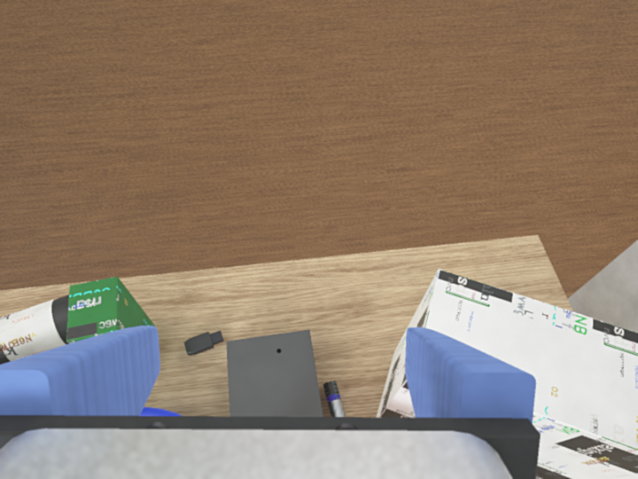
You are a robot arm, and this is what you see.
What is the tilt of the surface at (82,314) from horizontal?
0°
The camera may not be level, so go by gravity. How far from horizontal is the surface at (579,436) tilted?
90°
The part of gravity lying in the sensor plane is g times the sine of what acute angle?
32°
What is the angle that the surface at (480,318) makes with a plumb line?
90°
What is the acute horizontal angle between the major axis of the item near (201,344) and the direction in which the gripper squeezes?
23°
